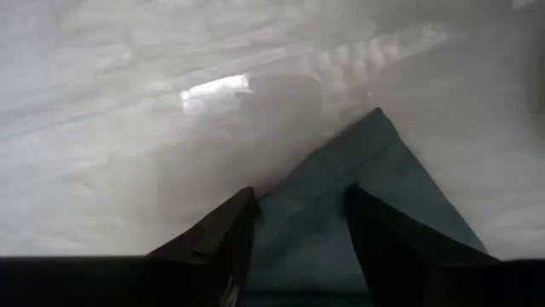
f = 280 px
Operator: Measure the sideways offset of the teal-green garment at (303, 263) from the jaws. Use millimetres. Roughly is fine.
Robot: right 2 mm
